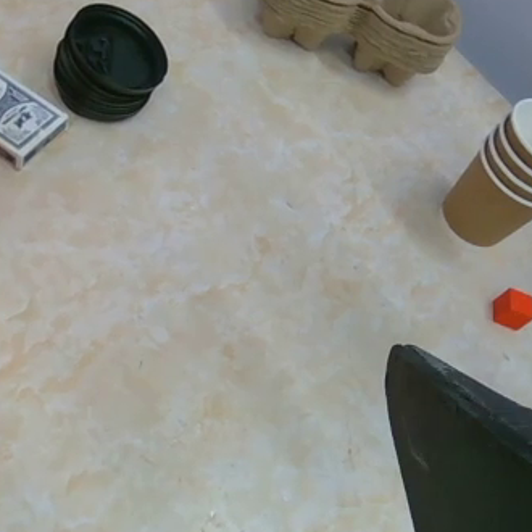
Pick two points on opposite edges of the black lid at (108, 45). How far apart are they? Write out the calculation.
Physical size ≈ 9.4 cm
Edges: (68, 26), (165, 74)
Size in the image = sqrt((165 - 68)^2 + (74 - 26)^2) = 108 px
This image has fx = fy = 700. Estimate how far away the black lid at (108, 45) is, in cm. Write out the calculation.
Distance from the camera = focal length * physical size / size in the image = 700 * 9.4 / 108 = 60.9 cm
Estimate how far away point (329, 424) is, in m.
0.535
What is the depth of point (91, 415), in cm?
48.7
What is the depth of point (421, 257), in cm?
65.6
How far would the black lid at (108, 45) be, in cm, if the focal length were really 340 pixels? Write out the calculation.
Distance from the camera = focal length * physical size / size in the image = 340 * 9.4 / 108 = 29.6 cm
